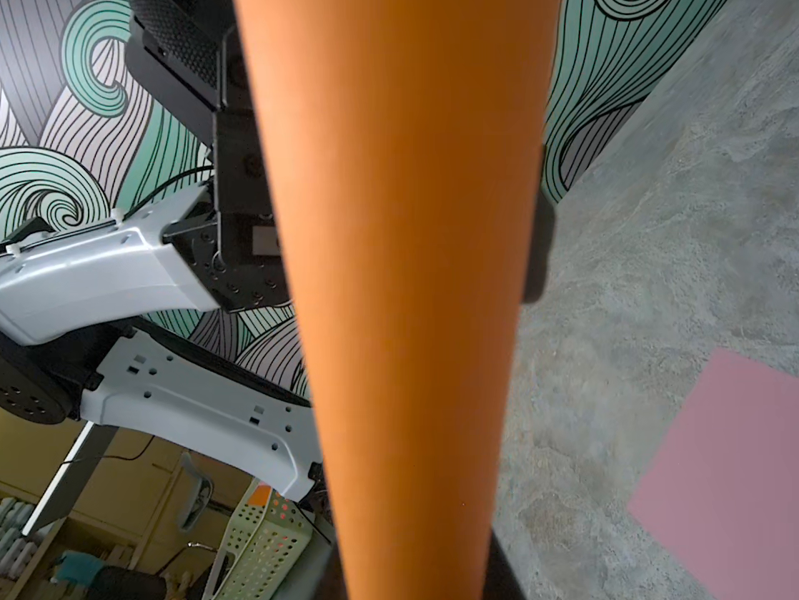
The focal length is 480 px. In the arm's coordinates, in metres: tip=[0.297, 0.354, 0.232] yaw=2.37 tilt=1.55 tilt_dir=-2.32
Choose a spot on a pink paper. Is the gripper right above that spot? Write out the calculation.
Pink paper: at (785, 470)
Where the gripper would land: below the image
Gap right in the image ≈ 0.010 m
Gap up in the image ≈ 0.117 m
Image right, in the arm's axes = (cos(yaw), sin(yaw)) = (cos(2.37), sin(2.37)) = (-0.717, 0.697)
Image up, in the arm's axes = (-sin(yaw), cos(yaw)) = (-0.697, -0.717)
Move = gap right × image right + gap up × image up = 0.010 × (-0.717, 0.697) + 0.117 × (-0.697, -0.717) = (-0.089, -0.077) m
Target = tip + move = (0.297, 0.354) + (-0.089, -0.077) = (0.208, 0.277) m
Length of the move = √((-0.089)² + (-0.077)²) = 0.118 m
Lined up (within 0.02 m)? 0.118 ≥ 0.02, so no
